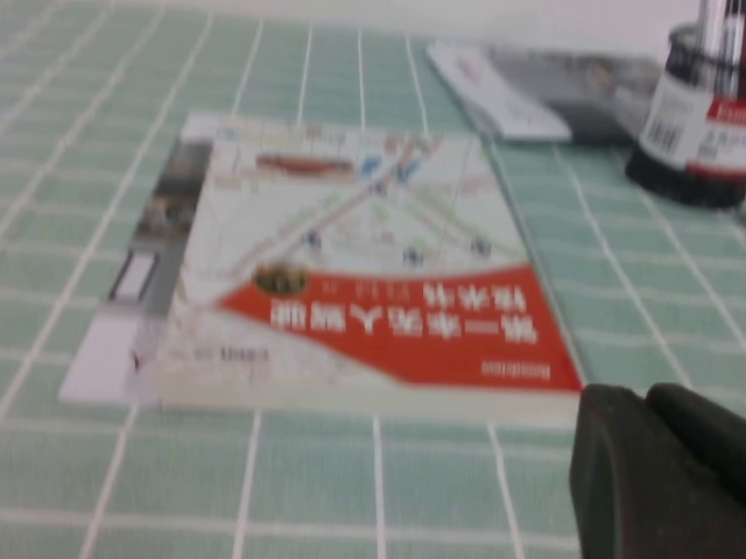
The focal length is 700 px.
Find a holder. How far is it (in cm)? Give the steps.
Location: (699, 129)
Edge pixels: (685, 25), (685, 203)
Size in the image = 203 - 25 = 178 px
True size: about 12.2 cm
Distance = focal length * true size / size in the image = 700 * 12.2 / 178 = 48.0 cm
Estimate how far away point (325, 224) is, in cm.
38.7
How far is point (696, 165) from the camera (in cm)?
46.9
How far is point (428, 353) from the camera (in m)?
0.31
